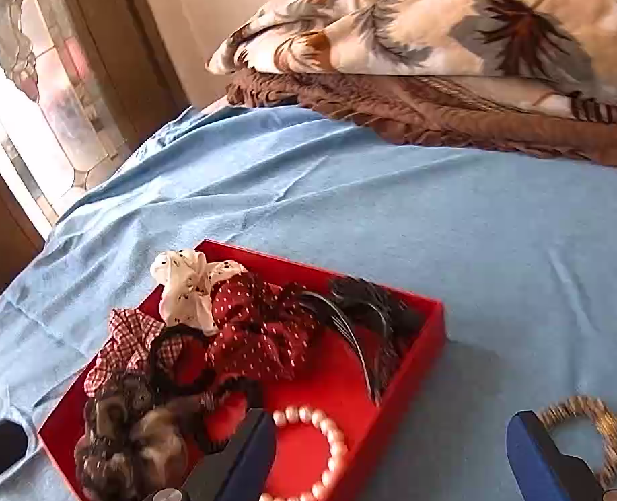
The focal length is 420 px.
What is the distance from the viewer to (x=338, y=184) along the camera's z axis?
17.56 inches

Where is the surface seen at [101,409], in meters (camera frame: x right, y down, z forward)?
(-0.140, 0.095, 0.230)

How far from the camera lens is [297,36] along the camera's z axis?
526mm

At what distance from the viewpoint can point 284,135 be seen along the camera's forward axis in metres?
0.561

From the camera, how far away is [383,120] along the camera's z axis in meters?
0.501

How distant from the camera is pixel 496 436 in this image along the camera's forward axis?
194 mm

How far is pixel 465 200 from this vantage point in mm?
361

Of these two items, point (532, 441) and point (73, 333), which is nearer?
point (532, 441)

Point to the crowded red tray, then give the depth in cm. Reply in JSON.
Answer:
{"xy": [404, 375], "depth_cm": 21.1}

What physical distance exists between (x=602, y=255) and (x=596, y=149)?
16.1 centimetres

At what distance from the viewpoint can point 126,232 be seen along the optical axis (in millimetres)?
516

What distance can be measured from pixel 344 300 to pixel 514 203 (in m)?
0.191

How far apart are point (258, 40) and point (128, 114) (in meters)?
0.623

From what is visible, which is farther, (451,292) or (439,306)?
(451,292)

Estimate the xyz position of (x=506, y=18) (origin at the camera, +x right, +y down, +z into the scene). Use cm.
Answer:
(17.4, -23.2, 31.8)

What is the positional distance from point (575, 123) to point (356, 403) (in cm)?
34.6

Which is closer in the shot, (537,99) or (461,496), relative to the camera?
(461,496)

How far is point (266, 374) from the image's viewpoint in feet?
0.838
